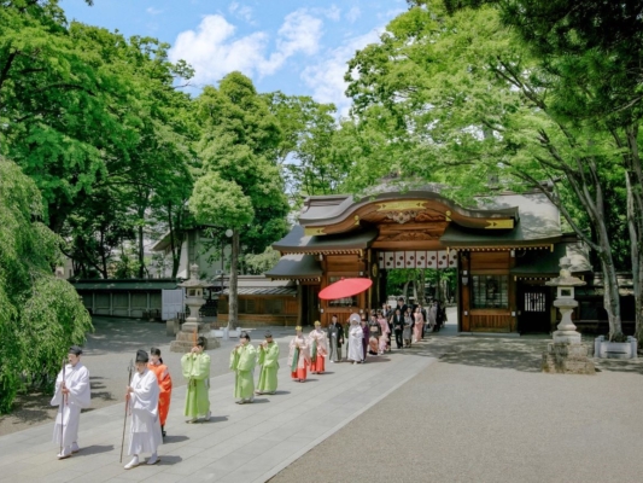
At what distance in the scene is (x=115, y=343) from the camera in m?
20.2

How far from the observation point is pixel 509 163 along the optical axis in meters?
16.2

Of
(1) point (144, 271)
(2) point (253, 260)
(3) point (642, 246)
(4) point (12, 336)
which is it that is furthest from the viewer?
(1) point (144, 271)

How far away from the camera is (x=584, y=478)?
6.58 metres

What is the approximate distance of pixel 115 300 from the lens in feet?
106

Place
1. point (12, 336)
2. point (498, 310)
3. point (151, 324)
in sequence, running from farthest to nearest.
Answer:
1. point (151, 324)
2. point (498, 310)
3. point (12, 336)

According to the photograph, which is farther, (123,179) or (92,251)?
(92,251)

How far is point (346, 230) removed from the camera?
25417 millimetres

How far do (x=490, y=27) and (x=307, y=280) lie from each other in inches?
613

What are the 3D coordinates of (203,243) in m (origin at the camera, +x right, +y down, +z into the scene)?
(-8.83, 0.14, 40.87)

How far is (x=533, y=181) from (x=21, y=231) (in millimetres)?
14163

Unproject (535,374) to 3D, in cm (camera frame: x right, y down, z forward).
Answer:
(538, 336, 1396)

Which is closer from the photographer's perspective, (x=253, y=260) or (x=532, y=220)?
(x=532, y=220)

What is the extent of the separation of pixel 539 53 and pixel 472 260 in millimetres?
17075

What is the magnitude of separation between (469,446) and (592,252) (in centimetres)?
2167

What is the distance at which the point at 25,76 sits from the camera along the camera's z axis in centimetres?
1900

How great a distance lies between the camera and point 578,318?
2346cm

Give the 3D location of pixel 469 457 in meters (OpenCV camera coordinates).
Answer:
(1.97, 2.87, 7.35)

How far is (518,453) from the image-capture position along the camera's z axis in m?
7.50

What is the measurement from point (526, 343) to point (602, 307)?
4.92m

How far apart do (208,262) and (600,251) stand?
29180mm

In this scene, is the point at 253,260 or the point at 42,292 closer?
the point at 42,292

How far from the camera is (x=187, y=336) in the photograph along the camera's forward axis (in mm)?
18294
